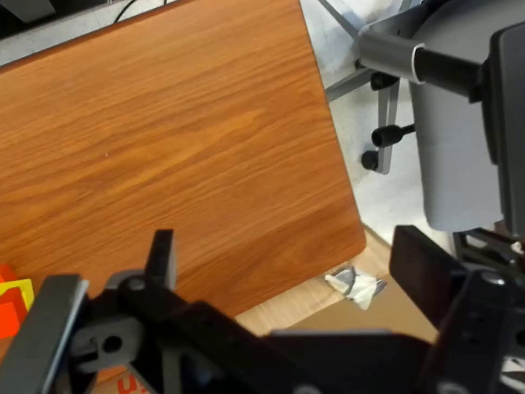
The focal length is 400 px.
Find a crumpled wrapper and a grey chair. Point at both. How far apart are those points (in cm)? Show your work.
Crumpled wrapper: at (355, 286), depth: about 47.8 cm
Grey chair: at (464, 126), depth: about 71.1 cm
Gap across the image: about 35.7 cm
Depth gap = 71.1 - 47.8 = 23.3 cm
Distance = sqrt(gap across the image^2 + depth gap^2) = sqrt(35.7^2 + 23.3^2) = 42.6 cm
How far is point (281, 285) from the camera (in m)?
0.477
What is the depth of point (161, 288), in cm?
11.2
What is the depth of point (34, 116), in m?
0.369
